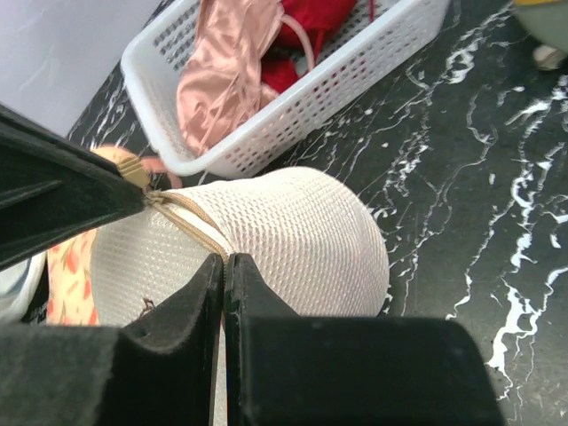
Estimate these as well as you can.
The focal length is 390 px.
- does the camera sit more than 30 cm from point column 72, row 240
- Yes.
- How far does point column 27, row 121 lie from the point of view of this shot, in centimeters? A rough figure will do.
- Looks like 14 cm.
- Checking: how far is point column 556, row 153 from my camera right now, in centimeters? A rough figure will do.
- 34 cm, roughly.
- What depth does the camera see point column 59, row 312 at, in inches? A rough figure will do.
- Around 17 in.
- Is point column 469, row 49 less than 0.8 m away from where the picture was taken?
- Yes.
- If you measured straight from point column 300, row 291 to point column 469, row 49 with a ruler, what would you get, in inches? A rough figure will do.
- Close to 14 in.
